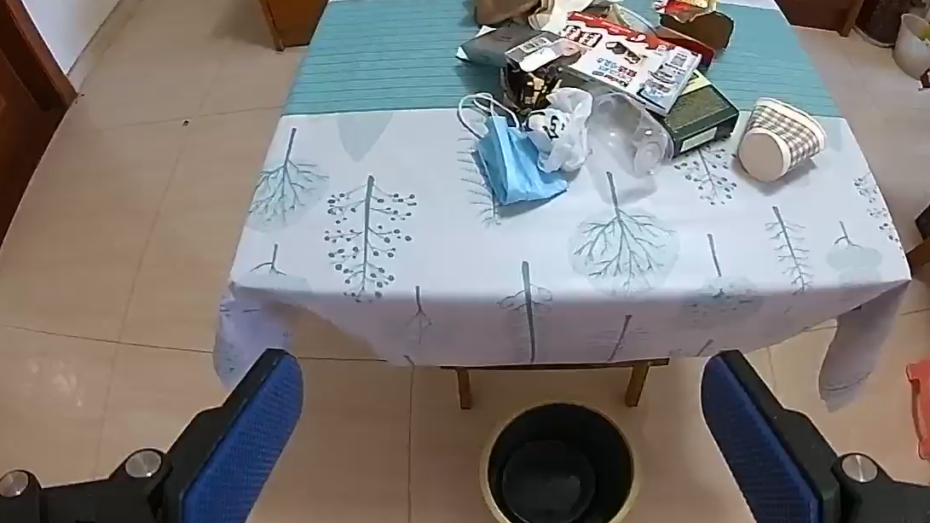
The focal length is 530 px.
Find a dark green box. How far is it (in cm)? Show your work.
Position in the image: (703, 122)
Opposite edges: (677, 98), (712, 141)
Size in the image = √((712 - 677)² + (141 - 98)²) = 55 px
Physical size ≈ 5.5 cm
Distance = focal length × physical size / size in the image = 530 × 5.5 / 55 = 53.0 cm
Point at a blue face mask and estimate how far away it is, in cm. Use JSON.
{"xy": [516, 165], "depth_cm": 45.7}
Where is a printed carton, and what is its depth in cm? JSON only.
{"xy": [632, 61], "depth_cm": 50.9}
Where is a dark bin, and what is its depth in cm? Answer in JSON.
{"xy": [559, 473], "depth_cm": 89.7}
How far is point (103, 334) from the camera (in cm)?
106.3
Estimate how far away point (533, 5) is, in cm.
58.4
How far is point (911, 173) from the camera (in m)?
1.332
